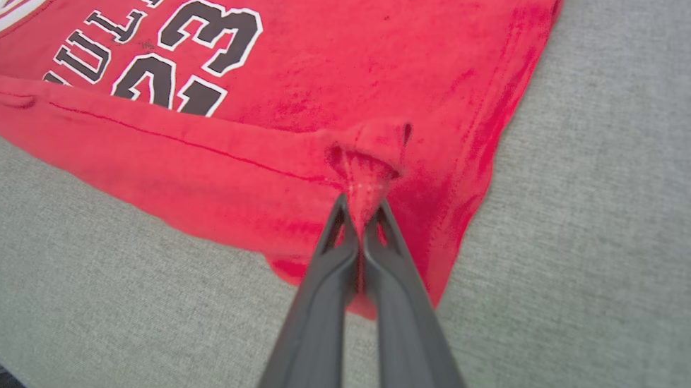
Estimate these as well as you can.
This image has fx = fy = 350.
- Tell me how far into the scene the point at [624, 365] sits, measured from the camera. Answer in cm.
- 11.9 cm
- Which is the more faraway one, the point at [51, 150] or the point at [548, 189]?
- the point at [51, 150]
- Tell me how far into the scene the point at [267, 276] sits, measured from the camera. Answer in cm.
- 15.9 cm
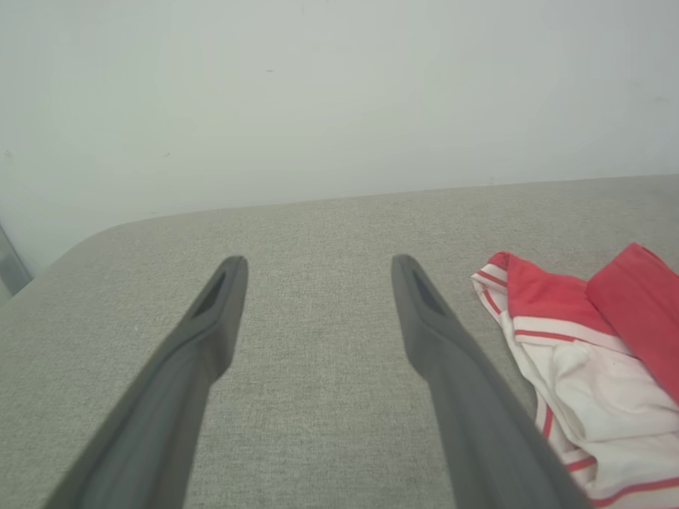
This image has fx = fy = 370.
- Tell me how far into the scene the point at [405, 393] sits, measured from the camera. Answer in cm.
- 23.3 cm
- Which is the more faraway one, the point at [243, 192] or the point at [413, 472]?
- the point at [243, 192]
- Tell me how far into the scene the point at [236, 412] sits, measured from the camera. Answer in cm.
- 23.2 cm
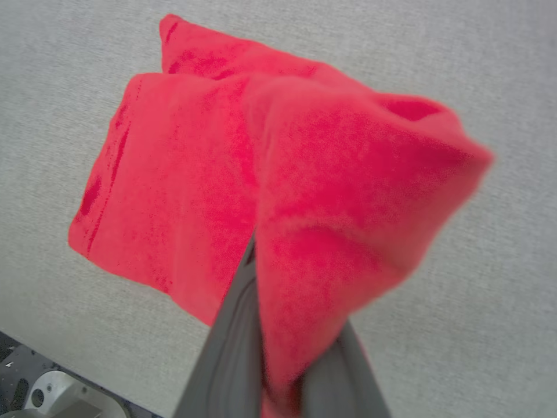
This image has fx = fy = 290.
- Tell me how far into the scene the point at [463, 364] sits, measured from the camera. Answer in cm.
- 18.5 cm
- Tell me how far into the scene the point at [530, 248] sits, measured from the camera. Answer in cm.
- 18.8 cm
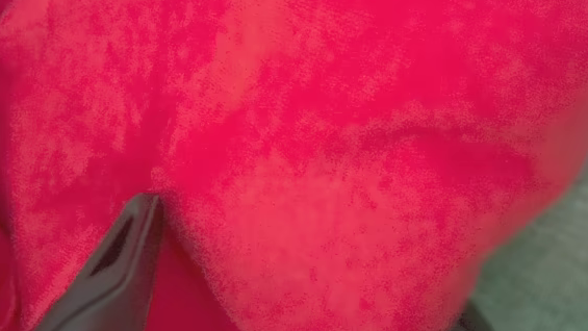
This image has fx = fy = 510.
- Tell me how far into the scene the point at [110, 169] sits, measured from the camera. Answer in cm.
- 10.8 cm
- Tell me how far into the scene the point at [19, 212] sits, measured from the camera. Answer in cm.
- 11.8 cm
